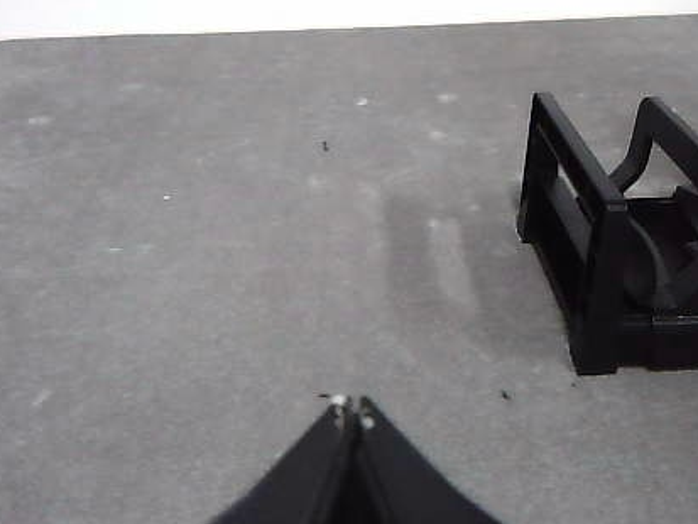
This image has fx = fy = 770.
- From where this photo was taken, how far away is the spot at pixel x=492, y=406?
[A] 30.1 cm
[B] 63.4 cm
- A
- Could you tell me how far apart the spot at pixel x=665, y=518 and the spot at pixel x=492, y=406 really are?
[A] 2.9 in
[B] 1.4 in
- A
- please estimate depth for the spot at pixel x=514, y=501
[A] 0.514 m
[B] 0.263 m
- B
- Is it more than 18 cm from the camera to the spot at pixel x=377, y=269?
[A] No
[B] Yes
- B
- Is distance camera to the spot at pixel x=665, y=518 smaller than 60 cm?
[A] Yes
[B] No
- A
